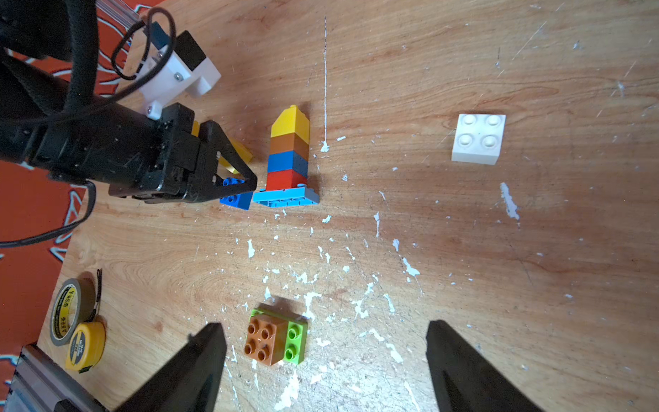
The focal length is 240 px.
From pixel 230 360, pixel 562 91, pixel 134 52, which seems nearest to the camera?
pixel 562 91

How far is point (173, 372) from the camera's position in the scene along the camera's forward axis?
70mm

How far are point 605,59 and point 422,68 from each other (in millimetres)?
132

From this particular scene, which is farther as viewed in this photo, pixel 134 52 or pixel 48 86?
pixel 134 52

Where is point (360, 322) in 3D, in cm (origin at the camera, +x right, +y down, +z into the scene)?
(2.8, 9.6, 21.8)

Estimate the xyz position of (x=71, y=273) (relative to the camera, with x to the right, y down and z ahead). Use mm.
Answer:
(-492, 119, 449)

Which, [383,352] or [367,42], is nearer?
[383,352]

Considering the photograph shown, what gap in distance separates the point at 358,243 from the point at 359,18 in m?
0.26

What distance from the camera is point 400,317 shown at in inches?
8.07

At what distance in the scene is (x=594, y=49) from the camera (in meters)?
0.19

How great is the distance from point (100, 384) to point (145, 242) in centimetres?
19.3

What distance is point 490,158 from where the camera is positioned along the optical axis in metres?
0.19

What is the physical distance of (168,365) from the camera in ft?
0.24

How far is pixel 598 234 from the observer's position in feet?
0.54

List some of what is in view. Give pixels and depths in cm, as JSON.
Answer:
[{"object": "lime plate", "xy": [294, 342], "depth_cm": 22.8}, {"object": "yellow tape measure", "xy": [85, 345], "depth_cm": 35.1}, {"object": "white brick", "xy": [478, 138], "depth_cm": 18.9}]

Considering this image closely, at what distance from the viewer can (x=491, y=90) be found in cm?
21.1

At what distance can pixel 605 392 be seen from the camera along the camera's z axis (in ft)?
0.50

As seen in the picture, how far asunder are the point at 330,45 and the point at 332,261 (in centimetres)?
24.9
